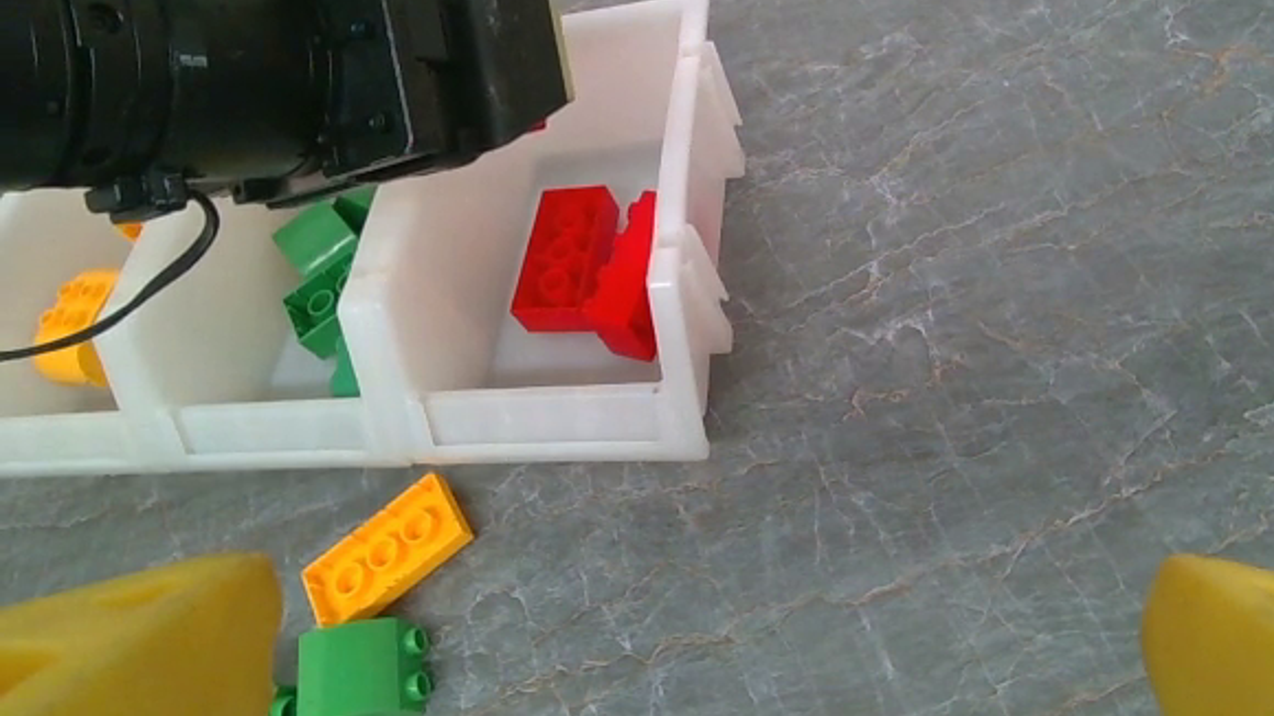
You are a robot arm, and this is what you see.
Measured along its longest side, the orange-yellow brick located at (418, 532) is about 6.6 centimetres.
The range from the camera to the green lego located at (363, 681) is 29.3 centimetres.
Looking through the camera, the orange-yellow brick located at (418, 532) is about 33.2 centimetres away.
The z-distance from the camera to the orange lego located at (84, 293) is 42.1 centimetres.
